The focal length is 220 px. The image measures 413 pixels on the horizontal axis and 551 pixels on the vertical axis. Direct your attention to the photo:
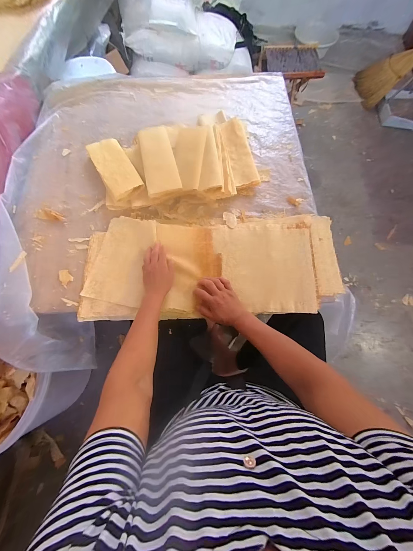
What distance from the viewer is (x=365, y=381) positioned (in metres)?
1.04

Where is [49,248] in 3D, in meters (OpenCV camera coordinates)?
(-0.500, -0.087, 0.661)

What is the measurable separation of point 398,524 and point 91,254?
0.74m

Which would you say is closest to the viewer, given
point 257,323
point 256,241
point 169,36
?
point 257,323

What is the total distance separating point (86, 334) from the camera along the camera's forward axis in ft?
2.32

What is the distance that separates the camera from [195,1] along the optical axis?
56.77 inches

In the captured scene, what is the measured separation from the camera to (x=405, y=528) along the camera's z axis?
0.17 meters

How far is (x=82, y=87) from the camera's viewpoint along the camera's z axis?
0.84 metres

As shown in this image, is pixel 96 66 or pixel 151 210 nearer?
pixel 151 210

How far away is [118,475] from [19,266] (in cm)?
65.1

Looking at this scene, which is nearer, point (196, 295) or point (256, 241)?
point (196, 295)

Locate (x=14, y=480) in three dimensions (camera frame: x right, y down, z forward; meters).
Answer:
(-0.744, 0.791, 0.823)

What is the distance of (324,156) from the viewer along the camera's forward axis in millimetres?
1477

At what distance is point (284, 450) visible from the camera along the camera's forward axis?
0.24 m

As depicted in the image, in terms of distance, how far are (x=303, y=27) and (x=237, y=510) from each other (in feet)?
9.23

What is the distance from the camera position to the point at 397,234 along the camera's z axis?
129.3 centimetres

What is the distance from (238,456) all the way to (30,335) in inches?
24.93

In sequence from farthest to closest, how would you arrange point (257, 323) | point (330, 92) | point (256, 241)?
1. point (330, 92)
2. point (256, 241)
3. point (257, 323)

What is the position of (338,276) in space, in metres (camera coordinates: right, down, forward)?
(0.402, 0.001, 0.672)

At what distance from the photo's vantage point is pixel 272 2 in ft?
5.62

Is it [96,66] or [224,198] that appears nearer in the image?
[224,198]

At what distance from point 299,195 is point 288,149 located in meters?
0.21

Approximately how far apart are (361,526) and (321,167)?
1.71m
